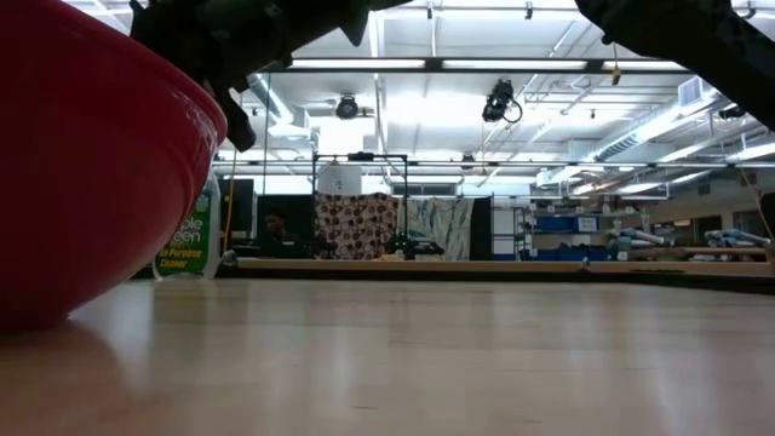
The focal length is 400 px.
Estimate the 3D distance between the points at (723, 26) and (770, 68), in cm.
5.5
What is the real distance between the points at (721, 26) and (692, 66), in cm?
4.1
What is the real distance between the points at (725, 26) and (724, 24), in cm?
0.3
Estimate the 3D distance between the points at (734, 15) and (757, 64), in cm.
4.8
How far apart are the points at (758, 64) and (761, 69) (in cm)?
0.5
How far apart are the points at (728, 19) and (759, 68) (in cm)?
5.0
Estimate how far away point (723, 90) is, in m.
0.37
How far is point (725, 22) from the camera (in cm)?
33.9
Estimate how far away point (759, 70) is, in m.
0.34
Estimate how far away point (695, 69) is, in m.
0.37
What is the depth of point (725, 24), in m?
0.34
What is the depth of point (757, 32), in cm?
34.3
